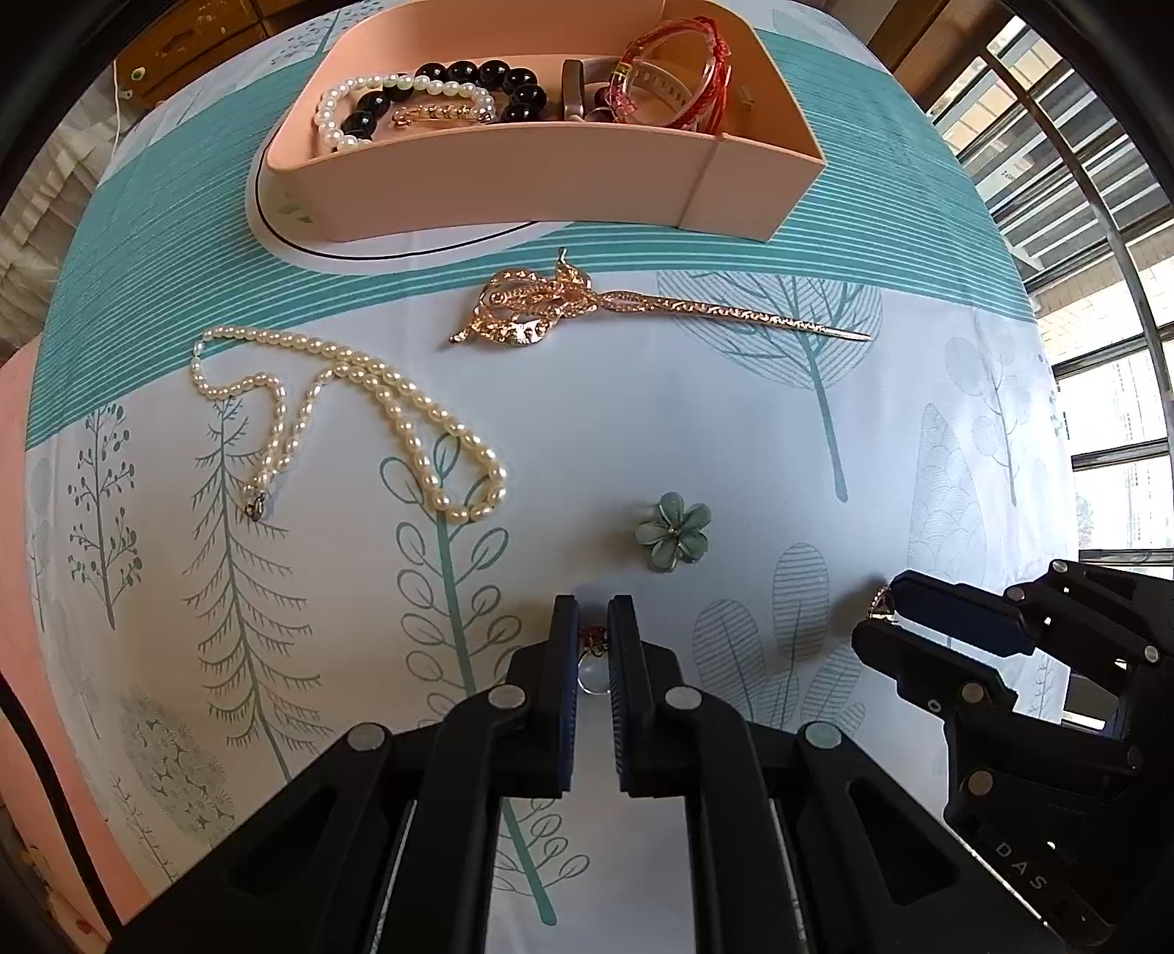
If the photo is cropped starting at the upper edge, would the green flower brooch be removed before the gold hairpin?
(A) no
(B) yes
A
Does a band rising from the image's bottom edge touch the green flower brooch before it touches the gold hairpin?
(A) no
(B) yes
B
